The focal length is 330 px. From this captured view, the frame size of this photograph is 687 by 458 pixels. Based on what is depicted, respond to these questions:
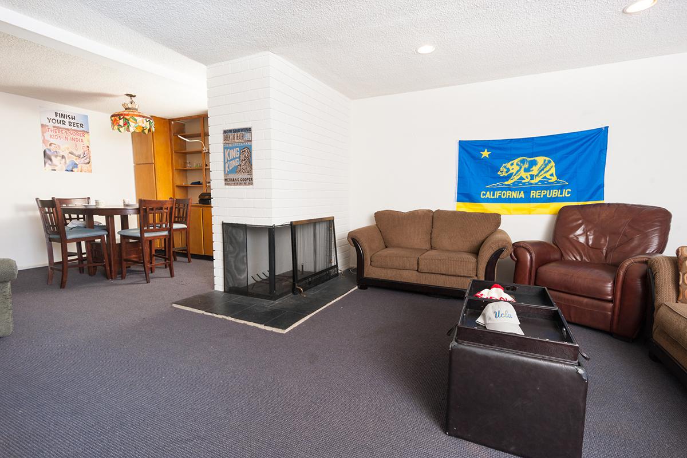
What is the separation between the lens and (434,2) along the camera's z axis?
214cm

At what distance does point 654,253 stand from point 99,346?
414 centimetres

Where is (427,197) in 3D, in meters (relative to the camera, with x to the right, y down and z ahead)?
(1.04, -0.39, 4.03)

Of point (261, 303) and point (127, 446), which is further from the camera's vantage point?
point (261, 303)

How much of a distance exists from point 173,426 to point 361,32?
2.79 meters

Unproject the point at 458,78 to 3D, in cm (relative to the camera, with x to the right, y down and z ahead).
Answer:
(125, -163, 356)

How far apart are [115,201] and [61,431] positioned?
5.10 meters

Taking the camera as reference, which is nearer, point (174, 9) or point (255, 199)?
point (174, 9)

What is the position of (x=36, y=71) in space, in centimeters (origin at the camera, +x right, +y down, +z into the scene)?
(-333, -171, 356)

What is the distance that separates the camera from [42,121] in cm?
466

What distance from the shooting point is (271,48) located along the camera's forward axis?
2855 mm

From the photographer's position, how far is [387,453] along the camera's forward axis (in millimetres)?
1306

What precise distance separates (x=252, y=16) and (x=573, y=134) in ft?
10.4

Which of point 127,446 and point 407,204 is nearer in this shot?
point 127,446

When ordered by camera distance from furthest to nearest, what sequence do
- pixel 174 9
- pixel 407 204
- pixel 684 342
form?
pixel 407 204 > pixel 174 9 > pixel 684 342

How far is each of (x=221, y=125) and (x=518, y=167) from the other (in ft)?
10.3

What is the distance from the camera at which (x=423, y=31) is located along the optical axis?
252 centimetres

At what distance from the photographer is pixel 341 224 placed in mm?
4371

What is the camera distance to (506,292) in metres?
2.03

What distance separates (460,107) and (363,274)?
222 cm

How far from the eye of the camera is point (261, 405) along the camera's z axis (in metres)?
1.60

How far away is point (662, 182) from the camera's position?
3.03m

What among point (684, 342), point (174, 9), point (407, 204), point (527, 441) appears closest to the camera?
point (527, 441)
